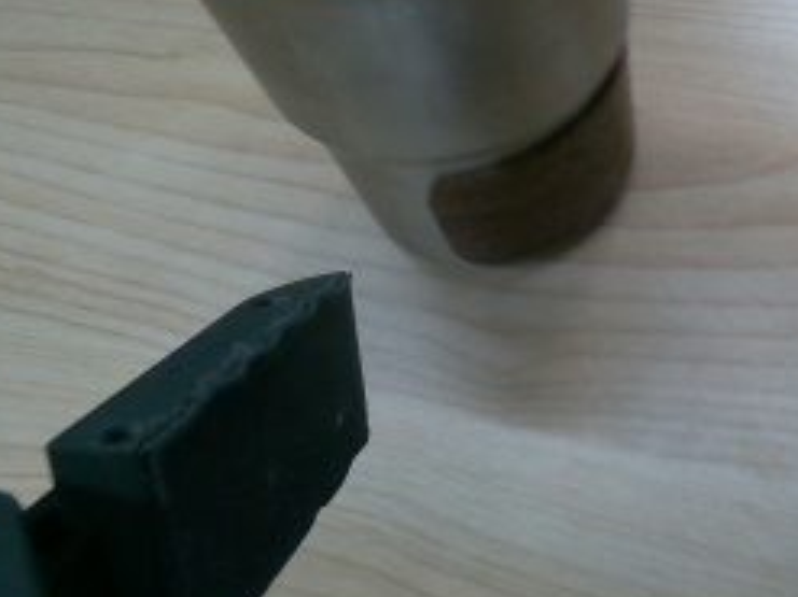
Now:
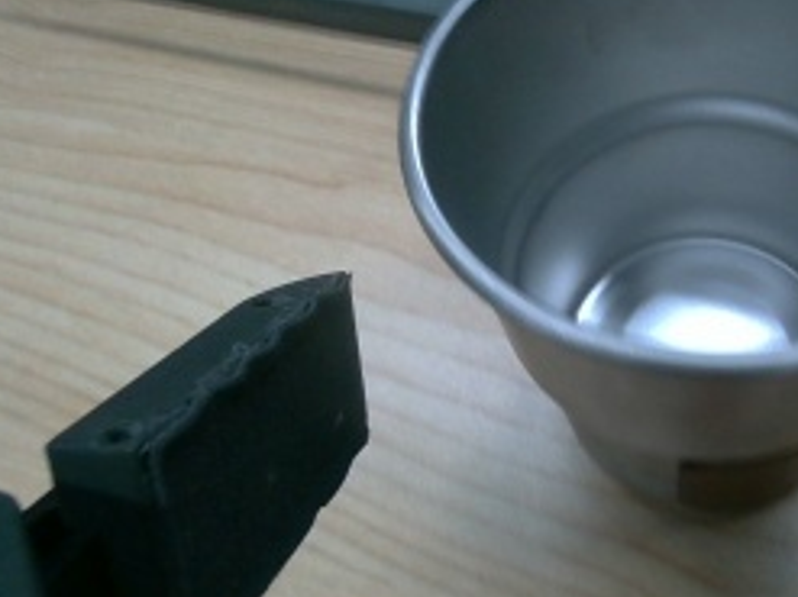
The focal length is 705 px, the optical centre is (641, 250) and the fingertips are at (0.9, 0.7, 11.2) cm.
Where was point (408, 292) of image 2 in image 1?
[238, 135]
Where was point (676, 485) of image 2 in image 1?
[441, 225]
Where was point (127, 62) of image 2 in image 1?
out of view
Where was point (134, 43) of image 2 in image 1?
out of view
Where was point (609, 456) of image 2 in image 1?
[393, 213]
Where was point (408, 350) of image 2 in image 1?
[236, 180]
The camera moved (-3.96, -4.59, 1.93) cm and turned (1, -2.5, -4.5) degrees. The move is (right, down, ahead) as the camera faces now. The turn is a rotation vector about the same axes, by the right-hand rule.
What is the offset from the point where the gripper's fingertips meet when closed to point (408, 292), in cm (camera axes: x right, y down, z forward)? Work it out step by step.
Same point in image 1: (238, 135)
Lens distortion: small
With the camera's turn undone = (238, 135) rotated by (-1, 2.5, 4.5) degrees = (288, 121)
Shift in y = 121 − 292 = -171 px
Pixels from centre = 121 − 250 = -129 px
Depth = (focal length × move down − pixels from centre × move ahead) ÷ shift = (705 × (-4.59) − (-129) × 1.93) ÷ (-171) = (-3235.95 − (-248.97)) ÷ (-171) = -2986.98 ÷ (-171) = 17.5 cm
Right of the camera = (x − centre x) × depth ÷ focal length = (408 − 641) × 17.5 ÷ 705 = -5.8 cm
Down from the camera = (y − centre y) × depth ÷ focal length = (292 − 250) × 17.5 ÷ 705 = 1.0 cm
Offset = (right, down, depth) − fingertips = (-5.8, 1.0, 17.5) − (0.9, 0.7, 11.2) = (-6.7, 0.3, 6.3) cm
If I closed now, would that point be between the fingertips? no
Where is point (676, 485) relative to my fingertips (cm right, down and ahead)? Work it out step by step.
Same point in image 1: (441, 225)
Lens distortion: small
With the camera's turn undone = (441, 225) rotated by (-1, 2.5, 4.5) degrees = (476, 223)
Shift in y = 223 − 485 = -262 px
Pixels from centre = 223 − 250 = -27 px
Depth = (focal length × move down − pixels from centre × move ahead) ÷ shift = (705 × (-4.59) − (-27) × 1.93) ÷ (-262) = (-3235.95 − (-52.11)) ÷ (-262) = -3183.84 ÷ (-262) = 12.2 cm
Right of the camera = (x − centre x) × depth ÷ focal length = (676 − 641) × 12.2 ÷ 705 = 0.6 cm
Down from the camera = (y − centre y) × depth ÷ focal length = (485 − 250) × 12.2 ÷ 705 = 4.1 cm
Offset = (right, down, depth) − fingertips = (0.6, 4.1, 12.2) − (0.9, 0.7, 11.2) = (-0.3, 3.4, 1.0) cm
If I closed now, would that point be between the fingertips? no
